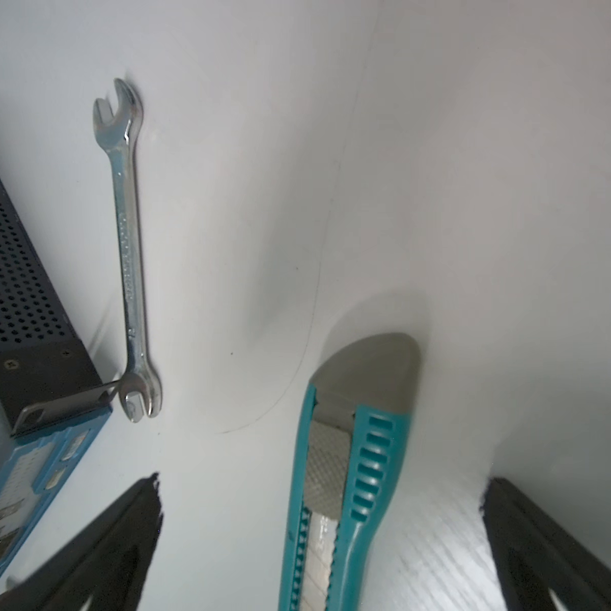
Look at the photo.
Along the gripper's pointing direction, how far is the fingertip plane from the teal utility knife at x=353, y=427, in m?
~0.014 m.
